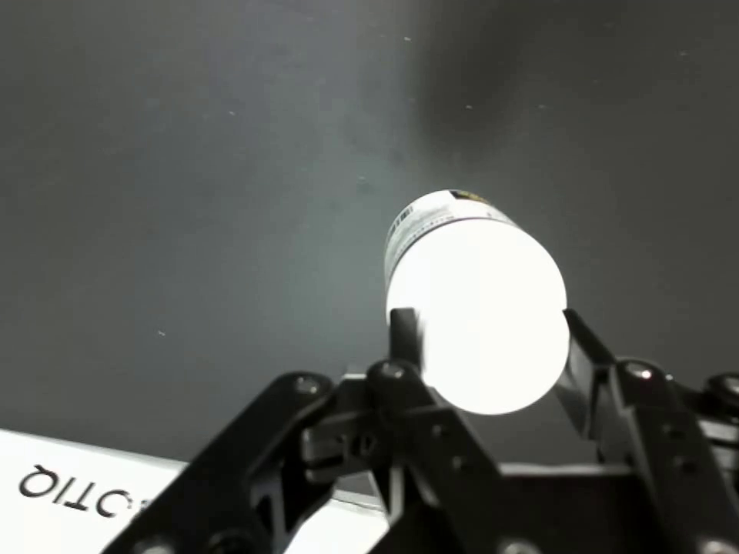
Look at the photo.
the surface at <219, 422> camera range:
488 millimeters
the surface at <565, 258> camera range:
402 millimeters
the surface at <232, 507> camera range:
86 millimeters
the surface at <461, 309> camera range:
160 millimeters
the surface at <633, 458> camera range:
95 millimeters
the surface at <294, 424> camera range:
106 millimeters
